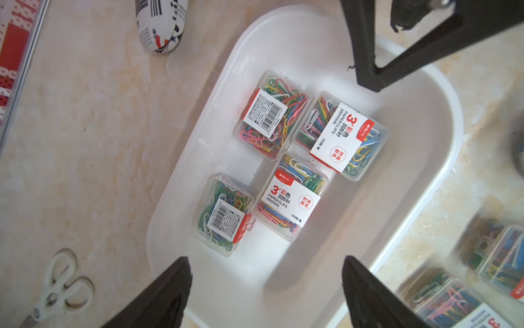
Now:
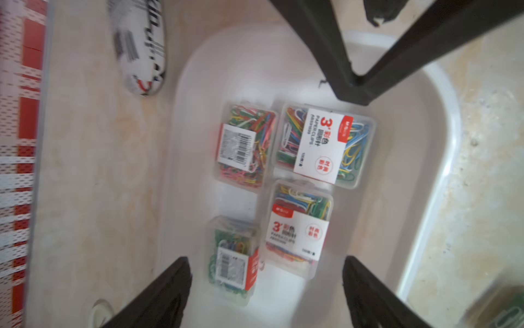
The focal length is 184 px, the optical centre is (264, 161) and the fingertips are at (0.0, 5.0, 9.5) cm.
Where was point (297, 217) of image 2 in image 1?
[295, 186]
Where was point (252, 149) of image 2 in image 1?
[279, 120]
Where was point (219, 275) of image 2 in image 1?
[211, 224]
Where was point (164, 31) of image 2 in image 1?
out of view
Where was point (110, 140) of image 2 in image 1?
[109, 89]
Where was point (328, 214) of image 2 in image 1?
[322, 190]
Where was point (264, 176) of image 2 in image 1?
[281, 149]
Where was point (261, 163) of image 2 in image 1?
[281, 136]
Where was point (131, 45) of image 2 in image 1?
[156, 0]
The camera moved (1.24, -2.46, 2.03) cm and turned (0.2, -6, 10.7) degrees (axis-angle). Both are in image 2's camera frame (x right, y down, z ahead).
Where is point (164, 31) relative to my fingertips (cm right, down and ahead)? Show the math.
In image 1: out of view, so can't triangulate
Estimated depth ≈ 18.7 cm
Right of the camera ≈ -10.2 cm
Down from the camera ≈ -12.4 cm
From the fingertips = (right, down, depth) − fingertips = (-10.2, -12.4, 18.7) − (0.0, 5.0, 9.5) = (-10.2, -17.4, 9.2) cm
Is that point where the fingertips would close? no
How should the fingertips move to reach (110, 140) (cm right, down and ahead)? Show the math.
In image 1: (109, 89)
Lens distortion: small
With the camera's turn undone = (109, 89) rotated by (-0.2, 6, -10.7) degrees = (130, 121)
Shift in x = 130 − 110 = 20 px
Pixels from centre = 130 − 264 = -134 px
Depth = (focal length × move right − pixels from centre × move ahead) ÷ shift = (184 × 1.24 − (-134) × 2.03) ÷ 20 = (228.16 − (-272.02)) ÷ 20 = 500.18 ÷ 20 = 25.0 cm
Right of the camera = (x − centre x) × depth ÷ focal length = (110 − 264) × 25.0 ÷ 184 = -20.9 cm
Down from the camera = (y − centre y) × depth ÷ focal length = (140 − 161) × 25.0 ÷ 184 = -2.9 cm
From the fingertips = (right, down, depth) − fingertips = (-20.9, -2.9, 25.0) − (0.0, 5.0, 9.5) = (-20.9, -7.9, 15.5) cm
Is that point where the fingertips would close? no
